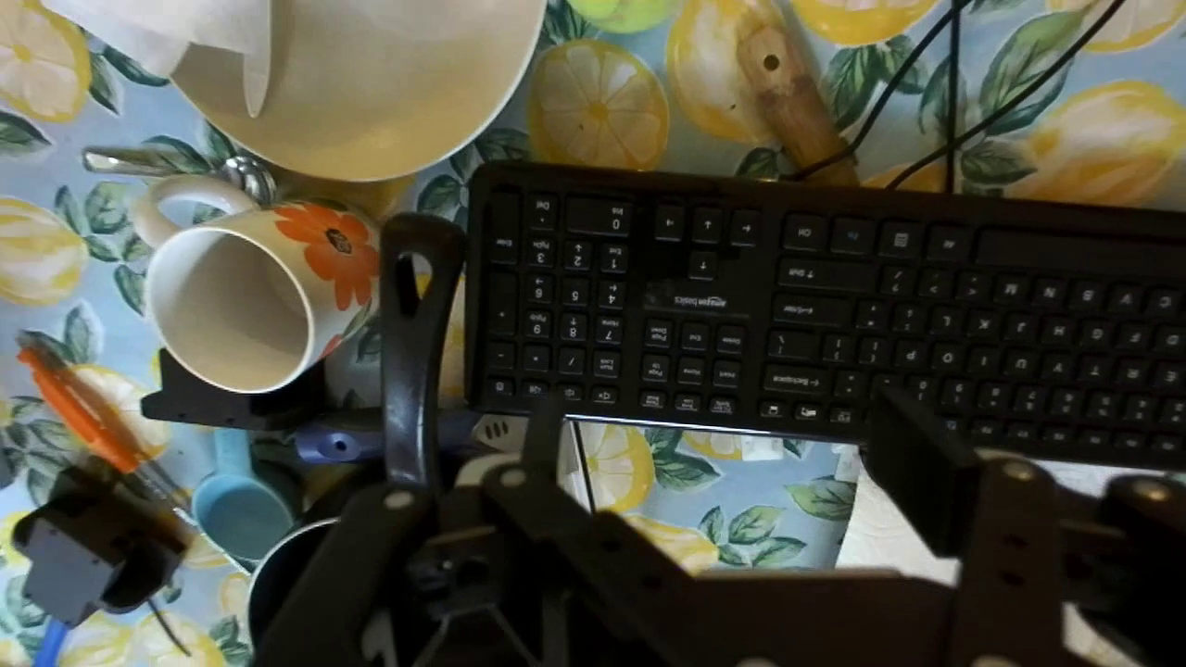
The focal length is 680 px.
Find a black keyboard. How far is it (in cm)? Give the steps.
Location: (815, 305)
Edges: (819, 438), (838, 188)
Size in pixels = √((838 − 819)² + (438 − 188)²) = 251 px
True size ≈ 13.3 cm
Distance = focal length × true size ÷ size in pixels = 680 × 13.3 ÷ 251 = 36.0 cm
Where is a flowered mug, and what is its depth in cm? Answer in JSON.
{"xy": [250, 279], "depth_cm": 36.8}
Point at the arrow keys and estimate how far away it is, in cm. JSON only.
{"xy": [705, 231], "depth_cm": 34.4}
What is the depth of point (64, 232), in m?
0.423
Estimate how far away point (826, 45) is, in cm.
33.8
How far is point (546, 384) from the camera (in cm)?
37.3
